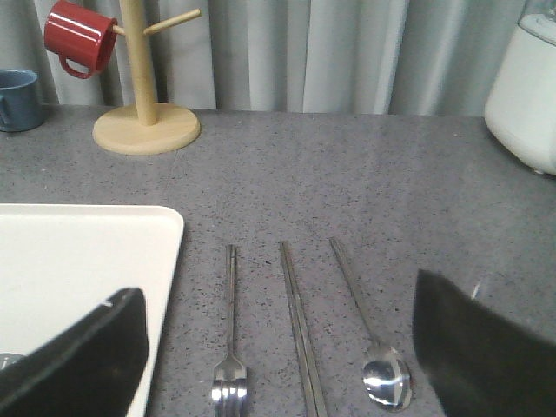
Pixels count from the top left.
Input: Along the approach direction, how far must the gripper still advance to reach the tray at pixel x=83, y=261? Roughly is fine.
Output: That'd be 26cm.
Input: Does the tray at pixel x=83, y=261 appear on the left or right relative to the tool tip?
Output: It's left for the tray at pixel x=83, y=261.
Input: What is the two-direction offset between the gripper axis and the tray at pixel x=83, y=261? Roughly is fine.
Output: It's 18cm left and 13cm down in the gripper's frame.
